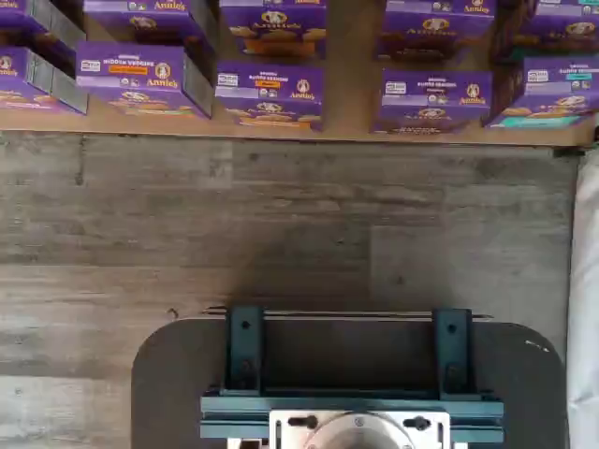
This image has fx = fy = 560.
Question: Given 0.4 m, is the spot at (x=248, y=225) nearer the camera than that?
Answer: no

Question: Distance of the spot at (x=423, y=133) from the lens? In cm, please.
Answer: 91.3

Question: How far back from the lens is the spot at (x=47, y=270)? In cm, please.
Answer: 102.8

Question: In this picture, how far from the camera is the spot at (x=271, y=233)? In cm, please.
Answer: 101.3

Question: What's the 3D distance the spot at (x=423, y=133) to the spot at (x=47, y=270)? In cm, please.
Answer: 70.6

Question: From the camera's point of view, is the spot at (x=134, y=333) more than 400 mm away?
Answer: yes

